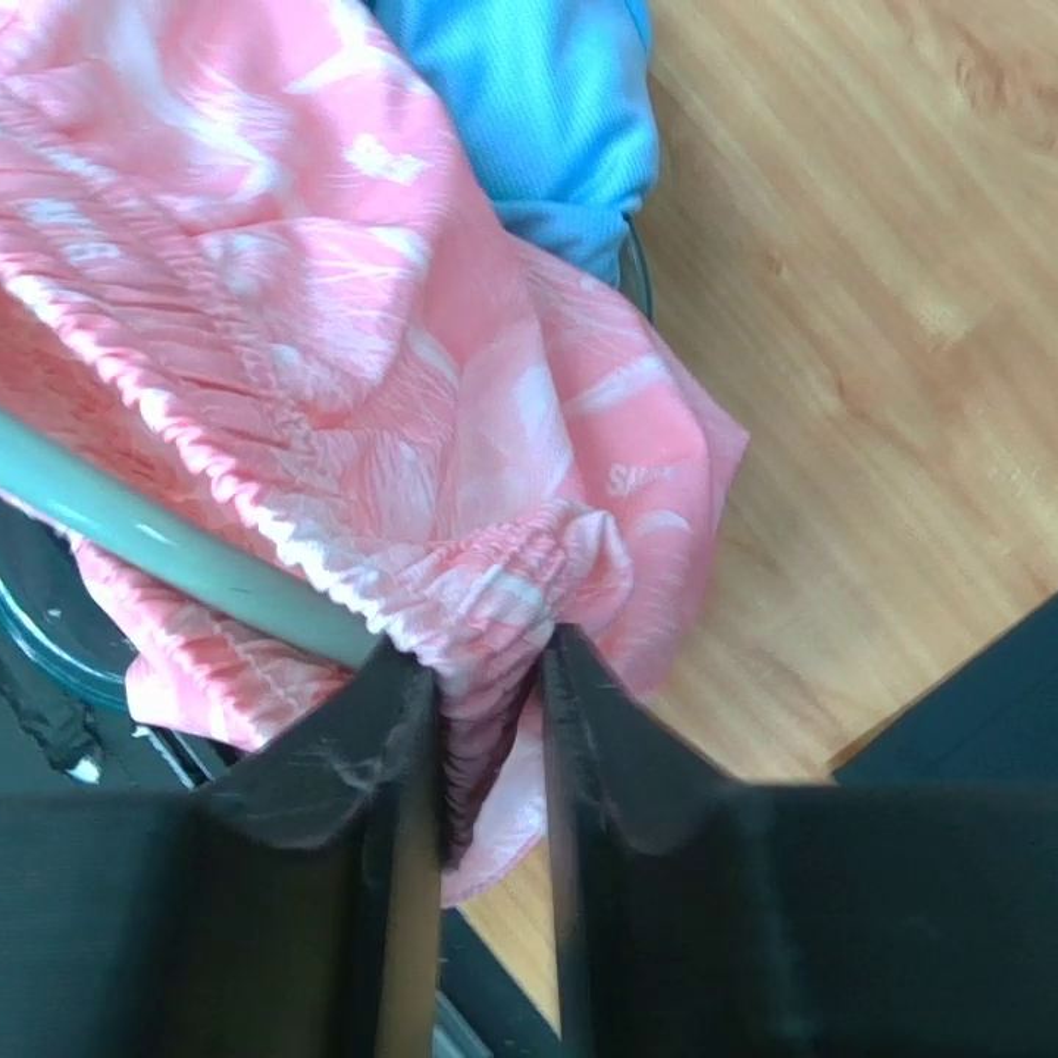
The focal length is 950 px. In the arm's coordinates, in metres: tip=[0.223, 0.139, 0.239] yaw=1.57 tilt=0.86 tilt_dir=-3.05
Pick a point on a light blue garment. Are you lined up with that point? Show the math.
Light blue garment: at (534, 63)
Going straight down, the gripper lands at: (501, 634)
Offset right in the picture ≈ -0.005 m (as if seen from straight overhead; perspective puts the point's pixel right of the landing spot)
Offset up in the picture ≈ 0.147 m
Picture right, in the arm's axes = (cos(yaw), sin(yaw)) = (cos(1.57), sin(1.57)) = (0.001, 1.000)
Picture up, in the arm's axes = (-sin(yaw), cos(yaw)) = (-1.000, 0.001)
Move = offset right × picture right + offset up × picture up = -0.005 × (0.001, 1.000) + 0.147 × (-1.000, 0.001) = (-0.147, -0.005) m
Target = tip + move = (0.223, 0.139) + (-0.147, -0.005) = (0.076, 0.134) m
Distance to move = √((-0.147)² + (-0.005)²) = 0.147 m
Lined up (within 0.02 m)? 0.147 ≥ 0.02, so no
